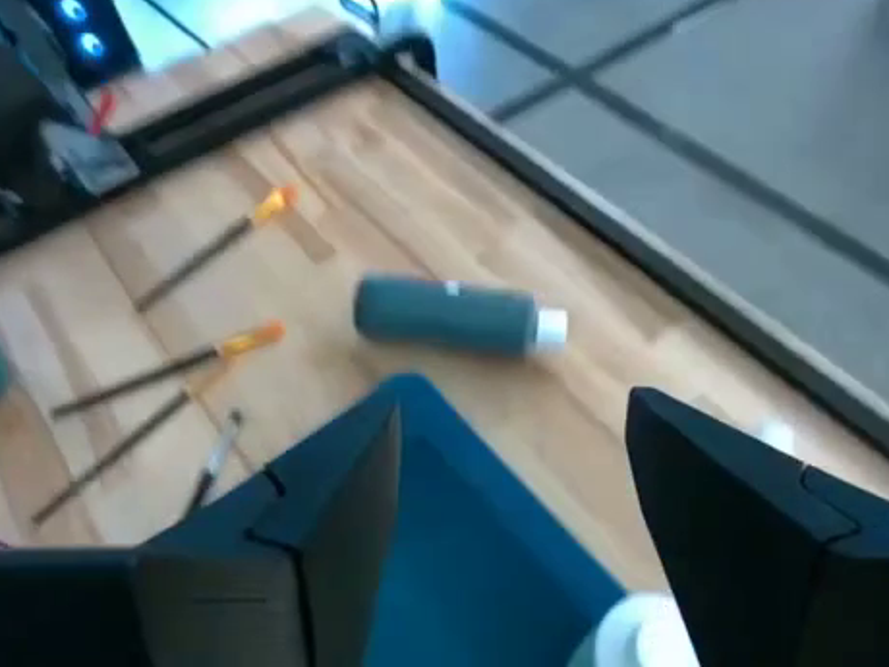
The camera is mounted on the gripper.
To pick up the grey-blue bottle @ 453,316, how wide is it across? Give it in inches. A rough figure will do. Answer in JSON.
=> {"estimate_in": 2}
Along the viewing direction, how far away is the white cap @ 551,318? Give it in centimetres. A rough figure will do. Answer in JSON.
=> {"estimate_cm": 48}
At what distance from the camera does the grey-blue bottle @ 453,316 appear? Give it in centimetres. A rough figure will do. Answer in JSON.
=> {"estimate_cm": 48}
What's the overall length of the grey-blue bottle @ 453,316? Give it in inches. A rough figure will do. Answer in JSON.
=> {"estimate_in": 6}
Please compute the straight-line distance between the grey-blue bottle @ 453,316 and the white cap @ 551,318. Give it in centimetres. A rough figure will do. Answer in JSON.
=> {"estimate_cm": 7}
